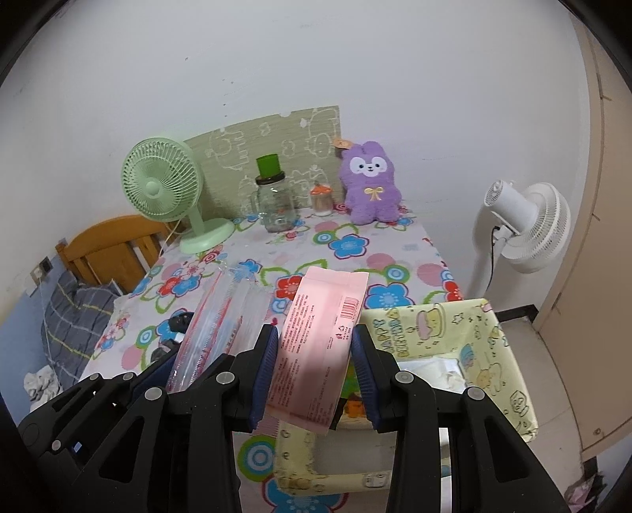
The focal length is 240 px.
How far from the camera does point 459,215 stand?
2.220 feet

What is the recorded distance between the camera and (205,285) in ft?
1.519

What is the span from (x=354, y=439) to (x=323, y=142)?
25.10 inches

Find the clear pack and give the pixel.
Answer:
(213,328)

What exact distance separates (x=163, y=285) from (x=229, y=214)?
12.69 inches

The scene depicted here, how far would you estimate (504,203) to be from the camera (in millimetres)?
470

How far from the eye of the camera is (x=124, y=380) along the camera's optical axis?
86 mm

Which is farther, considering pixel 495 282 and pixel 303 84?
pixel 495 282

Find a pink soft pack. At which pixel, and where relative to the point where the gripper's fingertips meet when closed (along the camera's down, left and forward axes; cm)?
(316, 347), offset (0.2, 0.0, -1.3)

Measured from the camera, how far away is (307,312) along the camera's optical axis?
128mm

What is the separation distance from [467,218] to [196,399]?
2.790 feet

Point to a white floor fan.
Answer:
(525,225)

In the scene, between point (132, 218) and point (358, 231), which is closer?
point (358, 231)

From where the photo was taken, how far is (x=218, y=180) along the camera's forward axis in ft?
2.134

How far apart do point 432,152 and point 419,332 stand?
573 millimetres

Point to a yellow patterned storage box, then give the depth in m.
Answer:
(502, 347), 0.159 m

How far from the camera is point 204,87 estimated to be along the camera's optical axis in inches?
18.69

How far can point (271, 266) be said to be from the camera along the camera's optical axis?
47.6 cm

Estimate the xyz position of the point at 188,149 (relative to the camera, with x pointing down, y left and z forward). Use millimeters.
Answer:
(-256, 266, 418)

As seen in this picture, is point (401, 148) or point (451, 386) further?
point (401, 148)

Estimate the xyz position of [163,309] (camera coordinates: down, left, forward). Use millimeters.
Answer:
(78, 302, 418)
